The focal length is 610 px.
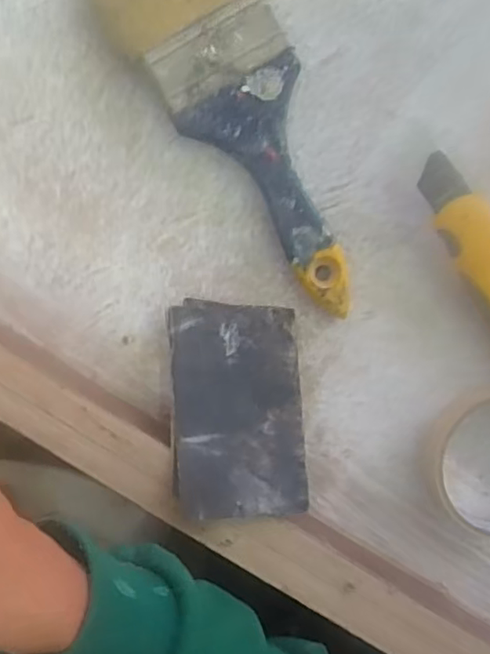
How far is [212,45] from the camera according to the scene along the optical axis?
329 millimetres

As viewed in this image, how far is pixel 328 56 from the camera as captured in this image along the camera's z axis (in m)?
0.346

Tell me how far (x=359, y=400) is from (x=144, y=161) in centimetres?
18.2

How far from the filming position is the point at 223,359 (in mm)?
333

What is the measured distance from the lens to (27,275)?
0.353 meters

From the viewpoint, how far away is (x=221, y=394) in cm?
32.7

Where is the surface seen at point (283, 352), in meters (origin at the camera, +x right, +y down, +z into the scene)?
(0.022, 0.016, 0.340)

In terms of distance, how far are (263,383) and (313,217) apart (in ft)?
0.304

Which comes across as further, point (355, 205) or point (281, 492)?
point (355, 205)

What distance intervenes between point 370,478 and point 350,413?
4.2 cm

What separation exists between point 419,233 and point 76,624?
0.264 metres

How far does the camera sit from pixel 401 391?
35.5 centimetres

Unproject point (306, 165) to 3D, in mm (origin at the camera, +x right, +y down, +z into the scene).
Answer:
(34, -87, 349)

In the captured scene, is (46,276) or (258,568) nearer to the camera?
(258,568)

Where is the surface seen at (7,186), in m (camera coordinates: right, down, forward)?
(-0.132, -0.076, 0.351)

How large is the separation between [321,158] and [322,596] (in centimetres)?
23.9

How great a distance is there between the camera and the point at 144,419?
353 mm

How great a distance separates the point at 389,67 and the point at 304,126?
0.055m

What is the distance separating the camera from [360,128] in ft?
1.142

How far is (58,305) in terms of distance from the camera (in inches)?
13.91

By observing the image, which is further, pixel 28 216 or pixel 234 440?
pixel 28 216
